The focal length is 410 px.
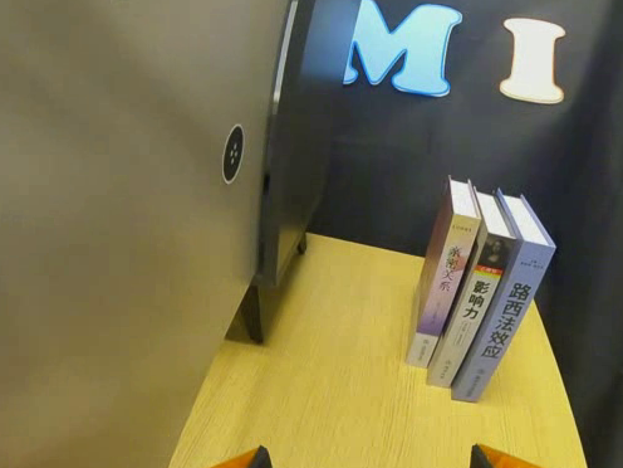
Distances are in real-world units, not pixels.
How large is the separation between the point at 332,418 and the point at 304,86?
390 mm

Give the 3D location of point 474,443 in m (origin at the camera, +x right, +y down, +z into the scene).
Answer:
(0.169, 0.254, 0.351)

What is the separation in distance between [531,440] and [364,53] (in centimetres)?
89.5

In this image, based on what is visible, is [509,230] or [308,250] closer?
[509,230]

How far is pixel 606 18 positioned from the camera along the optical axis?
741 millimetres

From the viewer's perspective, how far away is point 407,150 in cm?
87.7

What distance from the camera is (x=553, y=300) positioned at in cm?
83.2

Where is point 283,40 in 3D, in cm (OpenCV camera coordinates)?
(-3.1, -19.6, 32.2)

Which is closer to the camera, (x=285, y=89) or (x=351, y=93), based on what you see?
(x=285, y=89)

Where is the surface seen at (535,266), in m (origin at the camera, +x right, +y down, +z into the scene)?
(0.202, 0.030, 0.324)

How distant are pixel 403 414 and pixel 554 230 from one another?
72.6cm

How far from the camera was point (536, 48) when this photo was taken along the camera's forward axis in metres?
0.805

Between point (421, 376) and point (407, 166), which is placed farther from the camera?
point (407, 166)

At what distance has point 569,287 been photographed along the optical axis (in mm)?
797

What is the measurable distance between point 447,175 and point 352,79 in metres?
0.334

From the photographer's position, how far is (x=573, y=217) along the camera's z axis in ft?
2.698

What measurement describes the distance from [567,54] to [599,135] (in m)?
0.262

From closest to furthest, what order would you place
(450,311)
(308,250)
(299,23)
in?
(299,23) → (450,311) → (308,250)

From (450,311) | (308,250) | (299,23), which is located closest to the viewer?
(299,23)

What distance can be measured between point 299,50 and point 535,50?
81.7cm

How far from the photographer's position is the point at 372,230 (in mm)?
919

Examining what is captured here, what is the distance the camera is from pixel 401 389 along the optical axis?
0.430 metres

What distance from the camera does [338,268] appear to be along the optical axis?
2.201ft
